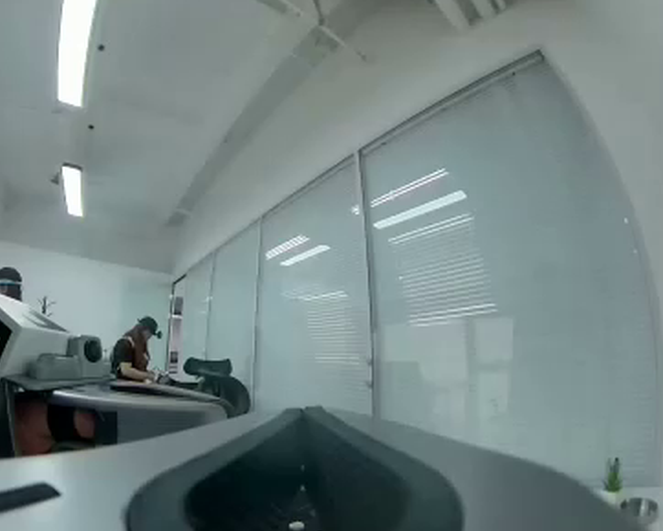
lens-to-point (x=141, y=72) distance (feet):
5.9
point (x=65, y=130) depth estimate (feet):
6.7
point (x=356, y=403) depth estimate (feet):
3.8
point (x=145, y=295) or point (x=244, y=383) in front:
point (x=244, y=383)
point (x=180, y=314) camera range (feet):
11.3
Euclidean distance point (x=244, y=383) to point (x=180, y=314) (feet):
7.1
